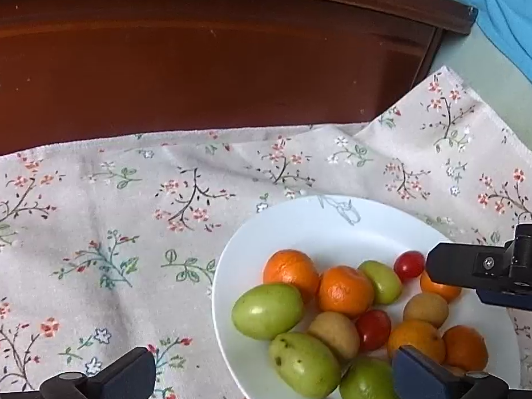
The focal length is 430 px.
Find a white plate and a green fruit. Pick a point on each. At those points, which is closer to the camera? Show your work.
White plate: at (339, 230), depth ~ 29.8 cm
Green fruit: at (304, 361), depth ~ 19.3 cm
Compare the depths: 19.3 < 29.8
Answer: green fruit
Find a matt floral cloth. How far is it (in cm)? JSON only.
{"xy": [22, 269], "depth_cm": 22.0}
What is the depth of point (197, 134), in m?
0.331
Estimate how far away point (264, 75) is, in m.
0.318
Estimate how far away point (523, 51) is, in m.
0.290
